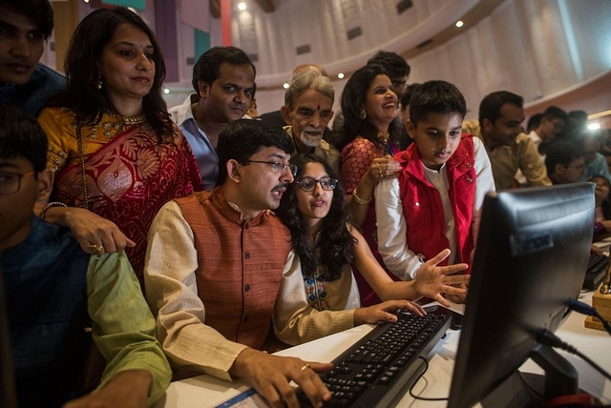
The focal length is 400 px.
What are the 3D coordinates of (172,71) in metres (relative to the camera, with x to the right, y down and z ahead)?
(-1.40, -1.40, 4.16)

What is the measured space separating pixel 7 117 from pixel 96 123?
1.57ft

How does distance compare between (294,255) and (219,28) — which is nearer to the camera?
(294,255)

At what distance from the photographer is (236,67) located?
1.90m

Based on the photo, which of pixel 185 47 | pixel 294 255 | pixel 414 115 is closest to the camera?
pixel 294 255

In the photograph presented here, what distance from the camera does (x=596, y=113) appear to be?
4.46 m

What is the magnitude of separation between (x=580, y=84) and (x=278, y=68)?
3.65m

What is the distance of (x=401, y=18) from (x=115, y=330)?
4.55 metres

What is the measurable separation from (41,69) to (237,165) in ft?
2.80

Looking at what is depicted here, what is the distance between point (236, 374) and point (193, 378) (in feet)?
0.39

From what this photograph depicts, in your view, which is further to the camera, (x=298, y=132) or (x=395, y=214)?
(x=298, y=132)

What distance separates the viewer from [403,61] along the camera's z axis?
252 cm

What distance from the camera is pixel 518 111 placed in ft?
9.00

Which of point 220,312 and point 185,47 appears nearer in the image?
point 220,312

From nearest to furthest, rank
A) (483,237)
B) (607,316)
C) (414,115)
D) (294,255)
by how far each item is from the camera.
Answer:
(483,237) < (607,316) < (294,255) < (414,115)

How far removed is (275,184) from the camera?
53.3 inches

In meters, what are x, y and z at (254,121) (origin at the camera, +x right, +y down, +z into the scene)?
(-0.18, -0.30, 1.42)

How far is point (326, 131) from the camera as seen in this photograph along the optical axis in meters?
2.79

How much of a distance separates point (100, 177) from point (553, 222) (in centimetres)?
127

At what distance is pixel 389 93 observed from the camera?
2141 mm

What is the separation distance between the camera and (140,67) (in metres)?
1.39

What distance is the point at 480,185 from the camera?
177 cm

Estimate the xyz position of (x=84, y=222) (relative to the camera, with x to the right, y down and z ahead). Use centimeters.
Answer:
(-56, 5, 100)
